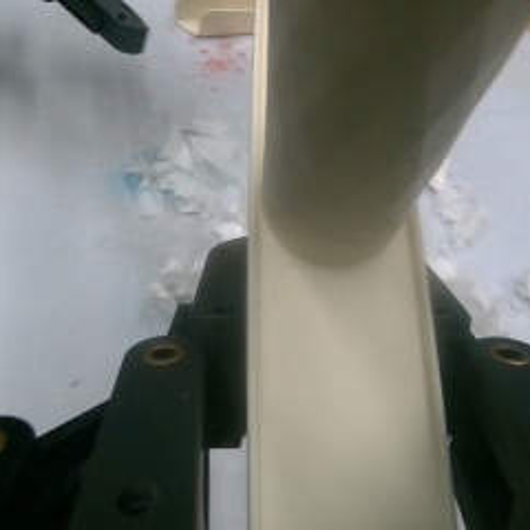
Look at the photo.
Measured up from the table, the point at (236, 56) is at zero millimetres.
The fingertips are one hundred nineteen millimetres off the table.
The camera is two hundred eleven millimetres above the table.
